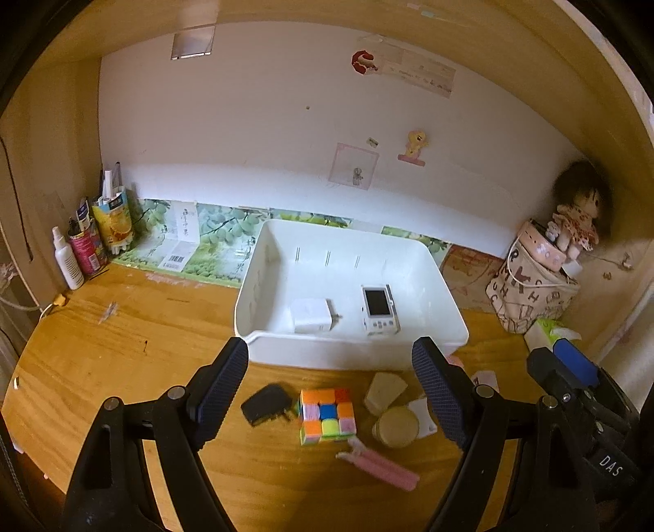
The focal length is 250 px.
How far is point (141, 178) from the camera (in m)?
0.39
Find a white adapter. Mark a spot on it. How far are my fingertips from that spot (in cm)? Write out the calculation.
Where the fingertips would meet: pixel (325, 340), depth ≈ 13.1 cm
White adapter: pixel (312, 315), depth ≈ 35.4 cm
Forward = object depth - fingertip depth = 35.4 - 13.1 = 22.3 cm
Right of the fingertips ≈ -1.9 cm
Down from the fingertips ≈ 2.4 cm
Distance = √(forward² + right² + down²) = √(22.3² + (-1.9)² + 2.4²) = 22.5 cm
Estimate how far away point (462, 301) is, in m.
0.47
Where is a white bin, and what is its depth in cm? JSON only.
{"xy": [351, 347], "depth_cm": 27.6}
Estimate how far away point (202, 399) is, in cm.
6.6
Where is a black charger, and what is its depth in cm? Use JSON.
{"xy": [266, 404], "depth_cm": 25.5}
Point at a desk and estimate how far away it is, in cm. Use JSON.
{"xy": [122, 339], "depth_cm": 28.1}
